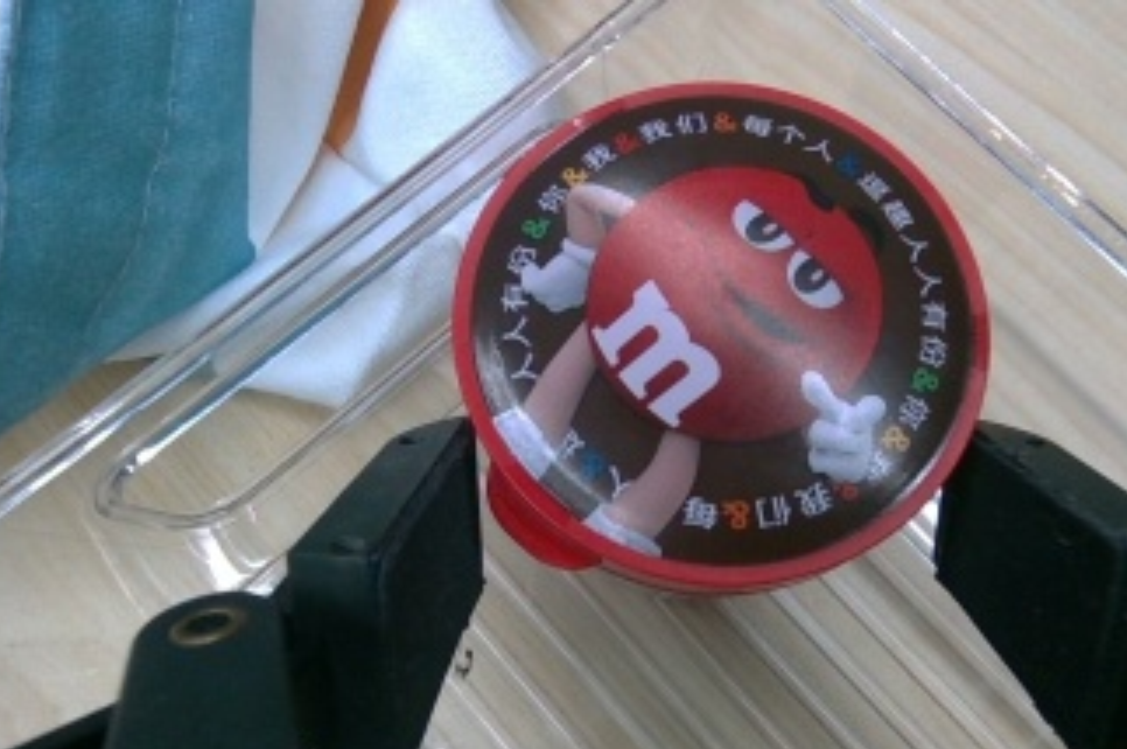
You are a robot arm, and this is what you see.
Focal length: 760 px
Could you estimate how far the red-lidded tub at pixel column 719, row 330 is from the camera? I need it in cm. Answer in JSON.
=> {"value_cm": 7.1}
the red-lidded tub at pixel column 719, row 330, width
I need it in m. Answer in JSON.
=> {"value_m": 0.051}
